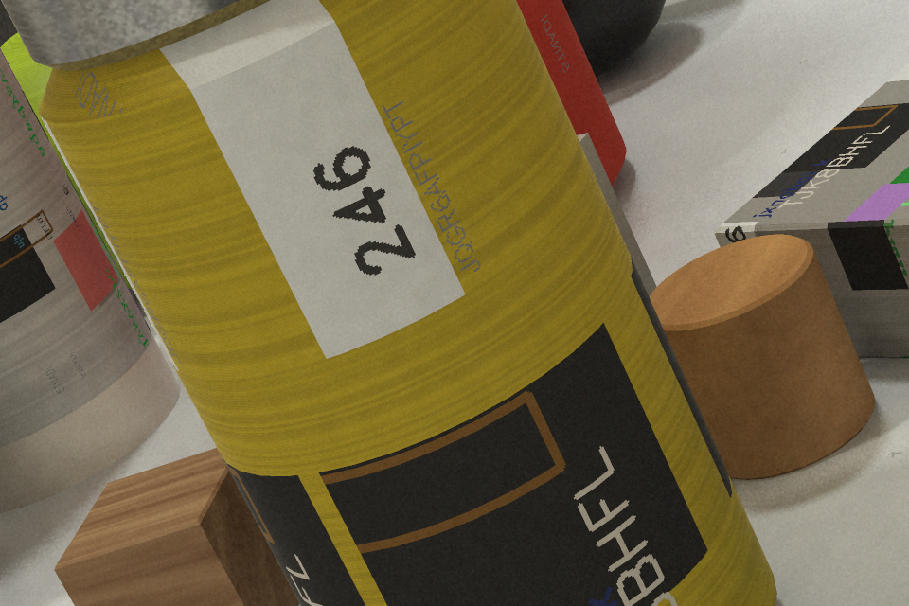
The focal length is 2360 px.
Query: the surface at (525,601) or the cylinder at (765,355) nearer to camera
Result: the surface at (525,601)
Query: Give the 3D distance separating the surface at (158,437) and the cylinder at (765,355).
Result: about 19.0 cm
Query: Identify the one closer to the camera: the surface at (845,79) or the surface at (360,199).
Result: the surface at (360,199)
